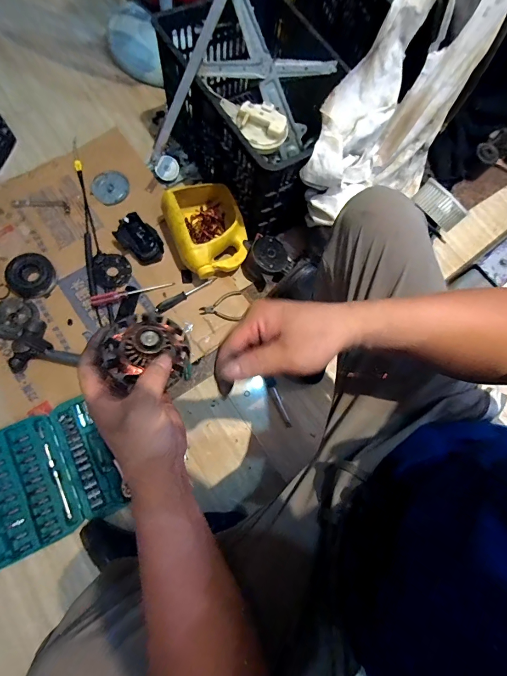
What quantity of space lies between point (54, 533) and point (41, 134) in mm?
1085

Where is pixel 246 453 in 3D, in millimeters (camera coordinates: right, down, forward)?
(-16, 264, 782)

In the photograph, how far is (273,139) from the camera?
2.444 ft

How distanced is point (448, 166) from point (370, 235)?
88.2 centimetres

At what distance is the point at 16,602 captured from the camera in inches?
26.04

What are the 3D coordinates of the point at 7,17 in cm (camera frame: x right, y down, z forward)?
(-82.8, -108.1, 114.7)

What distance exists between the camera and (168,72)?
86.7 cm

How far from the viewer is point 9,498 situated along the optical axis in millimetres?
702

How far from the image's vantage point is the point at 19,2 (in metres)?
1.15

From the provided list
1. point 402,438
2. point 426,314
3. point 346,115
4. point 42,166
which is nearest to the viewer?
point 426,314

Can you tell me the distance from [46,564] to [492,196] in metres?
1.56

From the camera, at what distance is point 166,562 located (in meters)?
0.27

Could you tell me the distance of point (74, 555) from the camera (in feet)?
2.27

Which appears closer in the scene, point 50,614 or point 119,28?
point 50,614

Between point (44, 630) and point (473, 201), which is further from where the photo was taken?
point (473, 201)

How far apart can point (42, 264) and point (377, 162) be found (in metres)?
0.86

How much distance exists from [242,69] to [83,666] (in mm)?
982

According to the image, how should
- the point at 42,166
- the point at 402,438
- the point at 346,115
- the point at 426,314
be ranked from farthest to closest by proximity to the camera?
the point at 42,166 → the point at 346,115 → the point at 402,438 → the point at 426,314

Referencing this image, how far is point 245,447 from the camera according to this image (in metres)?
0.79

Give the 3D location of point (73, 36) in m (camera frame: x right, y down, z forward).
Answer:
(-0.599, -1.002, 1.131)

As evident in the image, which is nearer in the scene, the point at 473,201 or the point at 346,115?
the point at 346,115

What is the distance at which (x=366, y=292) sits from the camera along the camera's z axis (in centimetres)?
46.2

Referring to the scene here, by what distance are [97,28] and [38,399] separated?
1221mm
